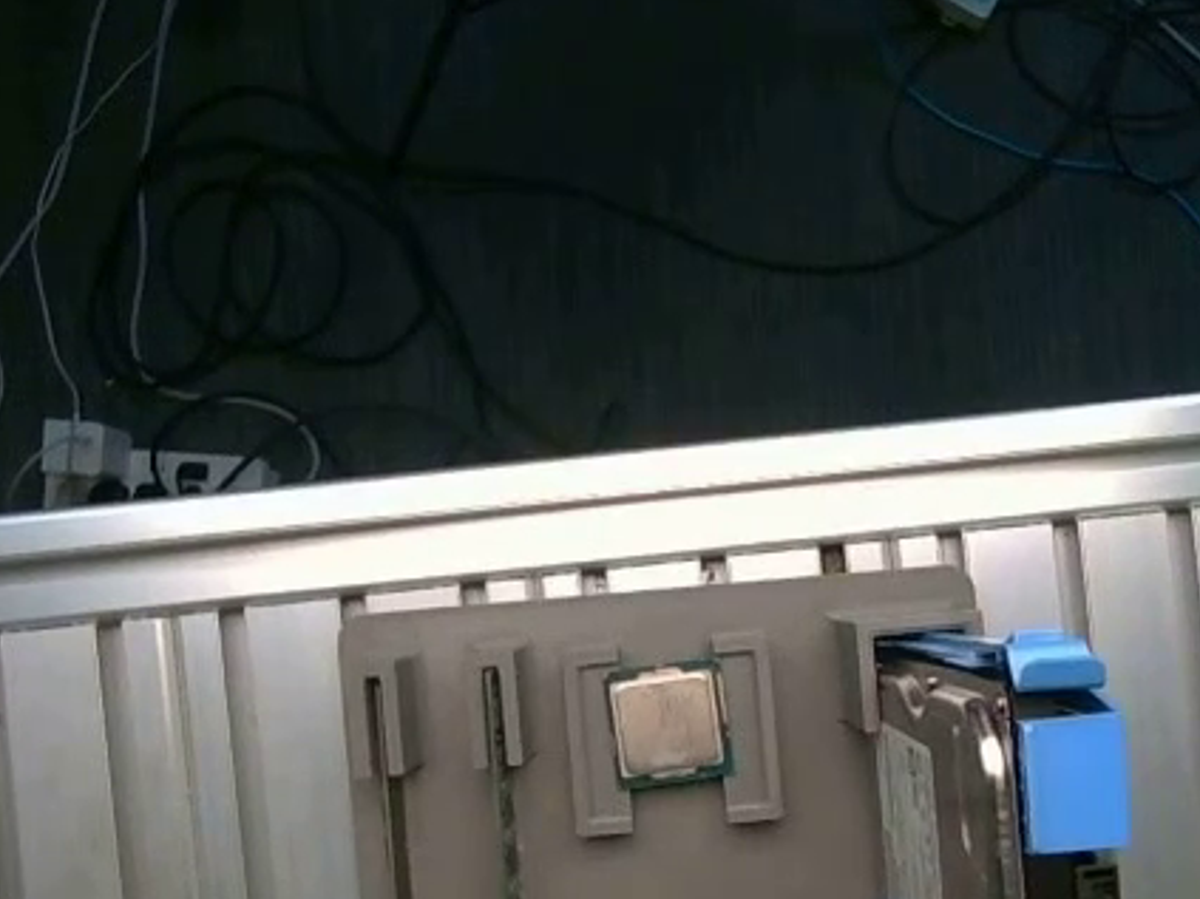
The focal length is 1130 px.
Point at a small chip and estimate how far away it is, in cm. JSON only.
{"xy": [670, 724], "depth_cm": 35.1}
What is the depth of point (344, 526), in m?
0.37
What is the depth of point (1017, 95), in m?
1.21
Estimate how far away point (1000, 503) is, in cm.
37.8
